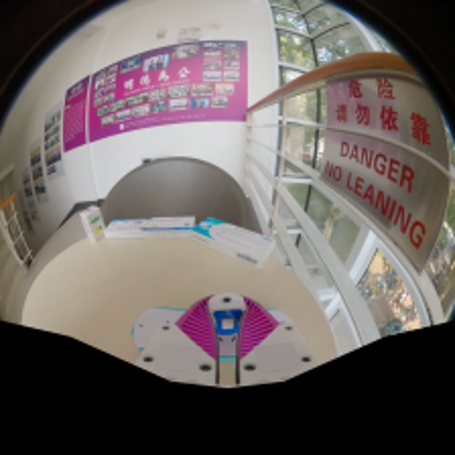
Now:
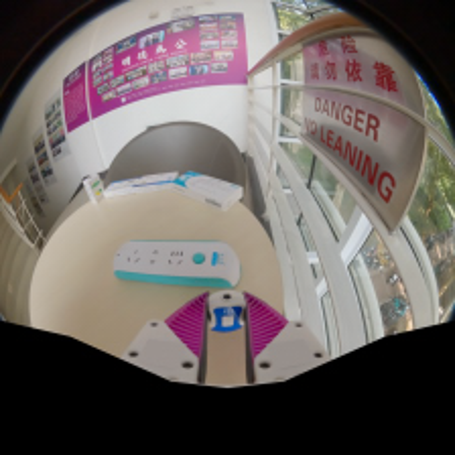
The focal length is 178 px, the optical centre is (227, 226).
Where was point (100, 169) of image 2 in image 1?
[93, 198]
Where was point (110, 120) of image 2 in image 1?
[107, 147]
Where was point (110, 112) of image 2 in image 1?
[108, 138]
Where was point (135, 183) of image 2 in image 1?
[143, 226]
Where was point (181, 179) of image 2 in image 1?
[203, 227]
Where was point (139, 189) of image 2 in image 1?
[148, 234]
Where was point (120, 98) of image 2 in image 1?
[119, 124]
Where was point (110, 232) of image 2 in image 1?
[118, 286]
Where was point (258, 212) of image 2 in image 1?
hidden
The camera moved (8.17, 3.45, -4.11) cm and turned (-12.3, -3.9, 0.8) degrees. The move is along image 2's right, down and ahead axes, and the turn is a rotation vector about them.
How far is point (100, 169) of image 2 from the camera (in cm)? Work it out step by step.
In image 1: (93, 198)
Lens distortion: too large to triangulate
Depth by eye ≈ 227.3 cm
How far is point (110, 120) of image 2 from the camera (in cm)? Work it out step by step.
In image 1: (107, 147)
Lens distortion: too large to triangulate
Depth by eye ≈ 173.7 cm
